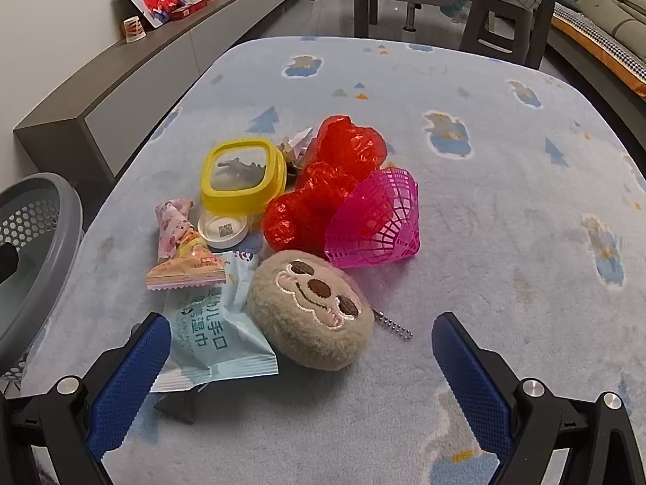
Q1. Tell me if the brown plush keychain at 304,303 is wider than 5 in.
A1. no

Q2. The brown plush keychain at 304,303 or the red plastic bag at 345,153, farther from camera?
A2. red plastic bag

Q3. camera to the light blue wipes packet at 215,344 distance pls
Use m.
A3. 0.156

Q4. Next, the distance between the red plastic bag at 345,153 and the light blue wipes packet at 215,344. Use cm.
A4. 14.6

